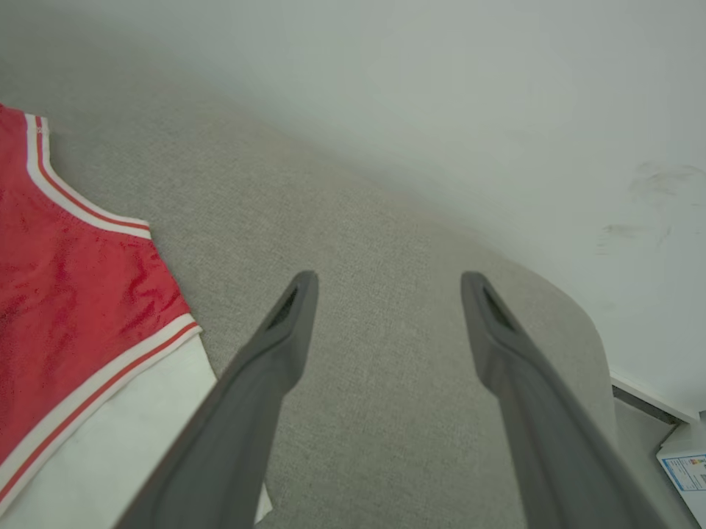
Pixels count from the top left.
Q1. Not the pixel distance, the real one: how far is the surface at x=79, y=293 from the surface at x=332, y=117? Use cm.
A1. 40.8 cm

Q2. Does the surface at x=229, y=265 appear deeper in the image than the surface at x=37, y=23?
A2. No

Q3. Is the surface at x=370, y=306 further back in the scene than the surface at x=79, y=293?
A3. Yes

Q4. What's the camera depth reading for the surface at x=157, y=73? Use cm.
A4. 41.1 cm

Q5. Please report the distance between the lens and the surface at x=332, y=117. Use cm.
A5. 53.7 cm

